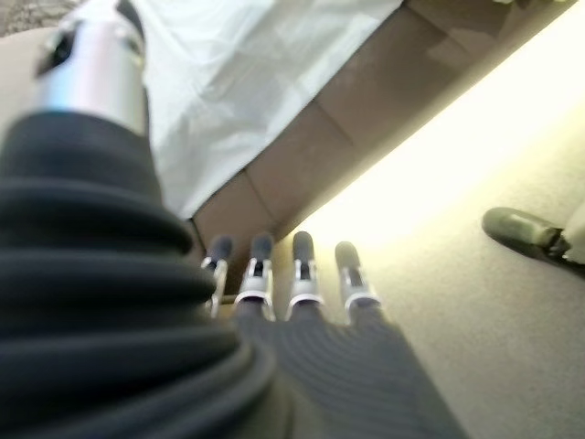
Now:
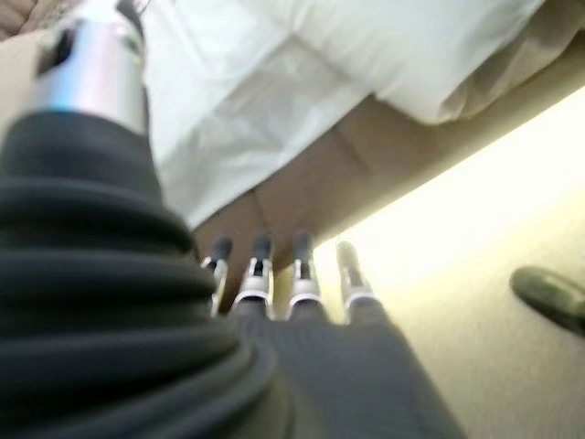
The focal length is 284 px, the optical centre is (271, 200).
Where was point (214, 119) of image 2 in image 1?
[201, 104]
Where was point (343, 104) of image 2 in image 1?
[320, 78]
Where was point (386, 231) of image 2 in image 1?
[370, 194]
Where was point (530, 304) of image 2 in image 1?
[500, 240]
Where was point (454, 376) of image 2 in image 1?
[440, 311]
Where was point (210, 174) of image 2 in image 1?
[203, 157]
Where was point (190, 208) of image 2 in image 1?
[187, 193]
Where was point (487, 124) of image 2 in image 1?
[450, 83]
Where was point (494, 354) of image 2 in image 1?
[473, 287]
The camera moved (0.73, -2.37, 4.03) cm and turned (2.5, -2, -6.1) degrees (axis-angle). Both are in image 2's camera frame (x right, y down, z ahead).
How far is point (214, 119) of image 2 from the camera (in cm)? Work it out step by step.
Match in image 1: (201, 104)
Lens distortion: small
Corrected for the turn = (201, 104) rotated by (-2.5, 2, 6.1) degrees = (222, 112)
Shift in x = 222 − 214 = 8 px, too small to triangulate
Depth by eye ≈ 48.3 cm
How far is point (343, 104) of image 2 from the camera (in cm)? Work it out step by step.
Match in image 1: (320, 78)
Lens distortion: small
Corrected for the turn = (320, 78) rotated by (-2.5, 2, 6.1) degrees = (341, 98)
Shift in y = 98 − 104 = -6 px, too small to triangulate
Depth by eye ≈ 48.8 cm
